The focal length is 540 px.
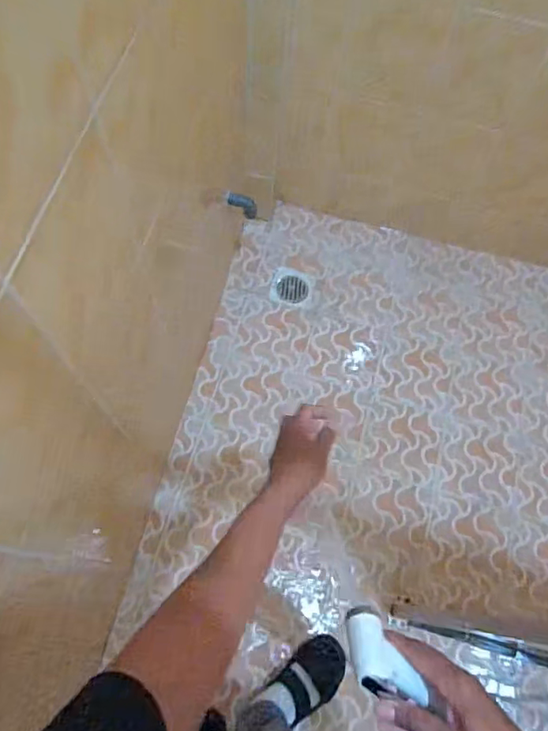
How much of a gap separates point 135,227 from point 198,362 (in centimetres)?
79.2

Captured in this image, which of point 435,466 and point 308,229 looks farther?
point 308,229

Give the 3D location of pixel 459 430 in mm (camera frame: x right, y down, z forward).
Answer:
(466, 162, 1348)

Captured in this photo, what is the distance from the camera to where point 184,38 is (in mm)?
1068

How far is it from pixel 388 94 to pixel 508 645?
4.060ft

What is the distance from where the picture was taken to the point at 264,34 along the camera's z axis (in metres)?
1.101

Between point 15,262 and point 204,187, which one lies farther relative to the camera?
point 204,187

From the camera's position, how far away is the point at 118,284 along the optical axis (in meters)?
0.675

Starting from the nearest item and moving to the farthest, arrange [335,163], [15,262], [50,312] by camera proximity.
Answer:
[15,262], [50,312], [335,163]

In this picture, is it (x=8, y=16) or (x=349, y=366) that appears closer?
(x=8, y=16)

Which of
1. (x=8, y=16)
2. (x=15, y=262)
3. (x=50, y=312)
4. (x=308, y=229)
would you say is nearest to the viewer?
(x=8, y=16)

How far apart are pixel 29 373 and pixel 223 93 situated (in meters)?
0.906

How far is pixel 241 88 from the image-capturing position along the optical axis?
1.187 metres

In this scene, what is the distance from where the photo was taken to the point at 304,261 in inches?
59.37

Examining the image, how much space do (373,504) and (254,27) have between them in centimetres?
107.2

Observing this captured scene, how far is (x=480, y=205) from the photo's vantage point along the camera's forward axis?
4.659 ft

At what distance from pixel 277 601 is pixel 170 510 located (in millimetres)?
314

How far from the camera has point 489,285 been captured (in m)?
1.515

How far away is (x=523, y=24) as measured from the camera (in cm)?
98.7

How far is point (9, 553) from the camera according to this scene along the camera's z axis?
1.937 ft

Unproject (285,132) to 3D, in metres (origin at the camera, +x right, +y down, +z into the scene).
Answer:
(0.027, -0.555, 1.271)

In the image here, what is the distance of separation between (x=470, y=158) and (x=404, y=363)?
530 millimetres

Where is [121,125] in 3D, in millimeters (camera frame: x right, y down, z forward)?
(-165, -259, 578)
